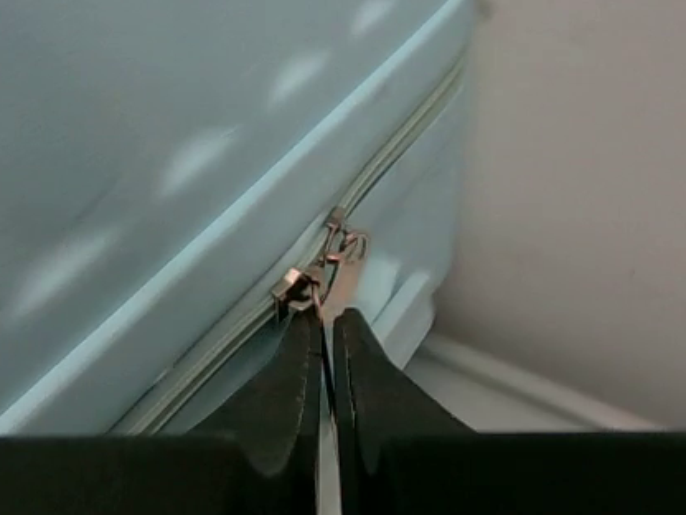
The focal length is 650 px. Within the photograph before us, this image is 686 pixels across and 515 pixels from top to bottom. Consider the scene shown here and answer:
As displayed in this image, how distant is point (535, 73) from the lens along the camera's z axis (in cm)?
21.9

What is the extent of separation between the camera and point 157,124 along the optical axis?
0.105 metres

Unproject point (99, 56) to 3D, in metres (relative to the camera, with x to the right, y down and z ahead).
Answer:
(-0.036, -0.029, 0.093)

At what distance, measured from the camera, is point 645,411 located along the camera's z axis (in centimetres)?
26.7

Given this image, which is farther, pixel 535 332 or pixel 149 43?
pixel 535 332

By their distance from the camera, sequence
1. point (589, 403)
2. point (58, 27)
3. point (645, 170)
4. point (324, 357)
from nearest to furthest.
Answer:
point (58, 27) < point (324, 357) < point (645, 170) < point (589, 403)

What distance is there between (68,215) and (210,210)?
0.099 ft

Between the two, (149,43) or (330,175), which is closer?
(149,43)

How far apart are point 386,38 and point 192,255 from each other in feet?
0.270

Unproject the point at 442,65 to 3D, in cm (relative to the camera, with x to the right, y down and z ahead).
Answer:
(3.0, -5.9, 19.6)

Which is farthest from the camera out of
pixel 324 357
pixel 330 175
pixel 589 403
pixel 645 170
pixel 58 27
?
pixel 589 403

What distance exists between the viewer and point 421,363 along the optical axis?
288 millimetres

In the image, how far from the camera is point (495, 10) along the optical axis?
0.213 metres

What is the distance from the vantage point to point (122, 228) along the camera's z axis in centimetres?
10.4

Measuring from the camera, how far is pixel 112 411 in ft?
0.354

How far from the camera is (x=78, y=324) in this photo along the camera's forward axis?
3.96 inches

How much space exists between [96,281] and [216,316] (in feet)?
0.094

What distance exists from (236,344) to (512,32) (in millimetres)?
148

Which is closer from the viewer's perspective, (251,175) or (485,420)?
(251,175)

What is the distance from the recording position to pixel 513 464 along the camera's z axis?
34 millimetres

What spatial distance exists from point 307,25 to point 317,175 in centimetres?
3.2

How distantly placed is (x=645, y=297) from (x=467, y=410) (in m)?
0.082

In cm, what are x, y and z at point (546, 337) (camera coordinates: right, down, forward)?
(8.7, 3.4, 27.9)
